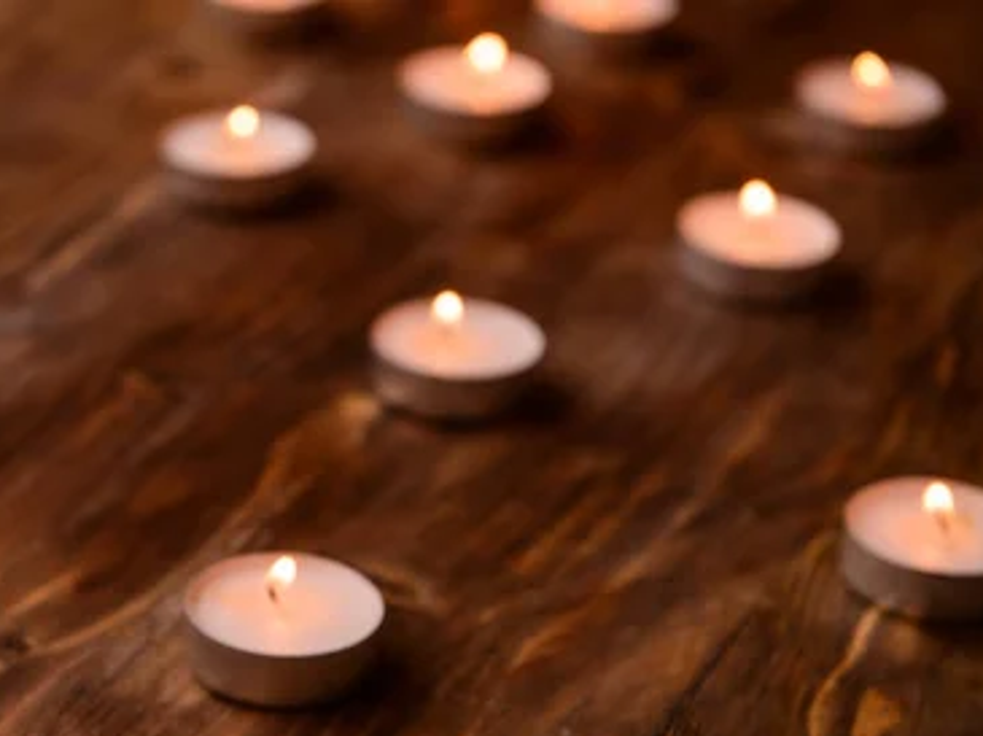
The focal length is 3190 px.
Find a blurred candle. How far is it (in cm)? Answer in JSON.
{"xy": [755, 243], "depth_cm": 75.6}
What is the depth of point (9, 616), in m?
0.611
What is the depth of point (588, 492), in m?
0.664
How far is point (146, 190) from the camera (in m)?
0.773
